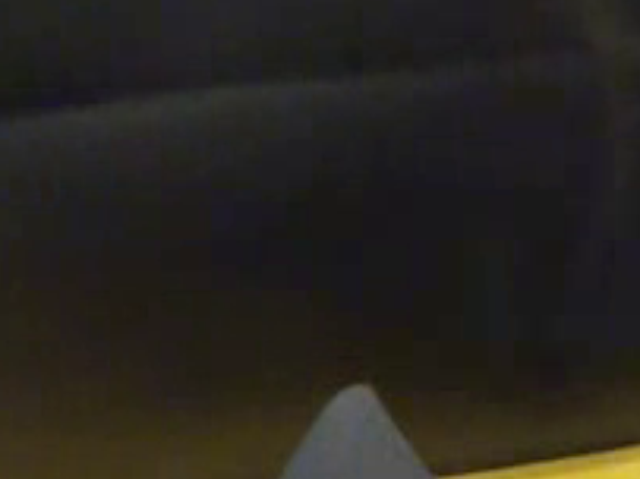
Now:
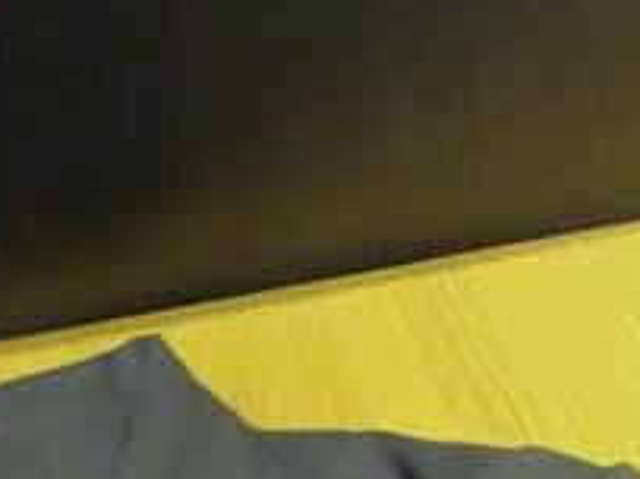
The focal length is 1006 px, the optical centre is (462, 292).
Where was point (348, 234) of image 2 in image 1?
out of view
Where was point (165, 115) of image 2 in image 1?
out of view
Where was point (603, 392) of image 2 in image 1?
out of view
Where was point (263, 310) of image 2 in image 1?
out of view
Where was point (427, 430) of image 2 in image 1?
out of view
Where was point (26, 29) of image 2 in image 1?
out of view
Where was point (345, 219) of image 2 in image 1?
out of view
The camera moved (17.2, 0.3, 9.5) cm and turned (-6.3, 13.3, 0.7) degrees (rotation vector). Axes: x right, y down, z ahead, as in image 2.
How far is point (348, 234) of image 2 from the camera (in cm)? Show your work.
Match in image 1: out of view, so can't triangulate
Estimated depth ≈ 37.3 cm
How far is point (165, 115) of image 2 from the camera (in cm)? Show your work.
Match in image 1: out of view, so can't triangulate
Estimated depth ≈ 29.0 cm
